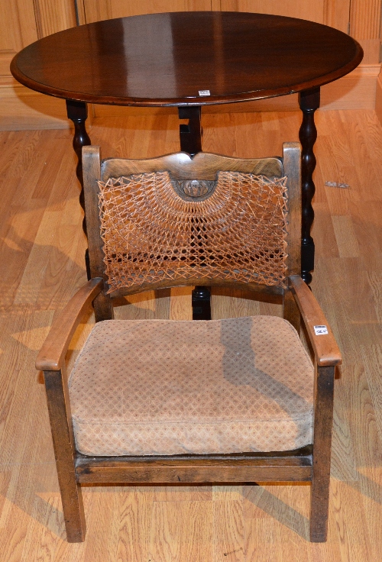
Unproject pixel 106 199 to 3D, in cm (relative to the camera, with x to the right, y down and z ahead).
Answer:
(-20, -20, 186)

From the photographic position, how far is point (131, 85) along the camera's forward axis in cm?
221

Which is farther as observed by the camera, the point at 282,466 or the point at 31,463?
the point at 31,463

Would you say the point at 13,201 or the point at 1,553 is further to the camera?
the point at 13,201

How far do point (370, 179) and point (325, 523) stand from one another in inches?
80.4

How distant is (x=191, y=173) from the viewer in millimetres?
1847

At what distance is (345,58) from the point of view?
2.32 metres

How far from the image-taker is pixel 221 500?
1976 mm

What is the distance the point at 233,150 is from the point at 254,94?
5.77ft

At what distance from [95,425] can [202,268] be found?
0.53 m

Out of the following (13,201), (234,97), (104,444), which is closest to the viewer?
(104,444)

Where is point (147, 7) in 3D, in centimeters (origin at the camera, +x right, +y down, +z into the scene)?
(-23, -143, 405)

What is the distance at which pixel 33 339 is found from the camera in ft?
8.50

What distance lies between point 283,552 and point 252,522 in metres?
0.12

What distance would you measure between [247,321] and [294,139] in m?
2.20

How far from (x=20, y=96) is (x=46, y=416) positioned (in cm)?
245

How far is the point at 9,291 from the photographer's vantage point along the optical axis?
9.37 ft

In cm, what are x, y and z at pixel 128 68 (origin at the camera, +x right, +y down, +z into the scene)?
(-19, -65, 235)

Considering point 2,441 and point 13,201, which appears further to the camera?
point 13,201

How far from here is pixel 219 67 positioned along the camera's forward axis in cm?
230

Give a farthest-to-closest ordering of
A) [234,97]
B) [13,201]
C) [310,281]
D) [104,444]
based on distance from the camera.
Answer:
[13,201]
[310,281]
[234,97]
[104,444]

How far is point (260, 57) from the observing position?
2363 mm

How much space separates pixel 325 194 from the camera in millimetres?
3389
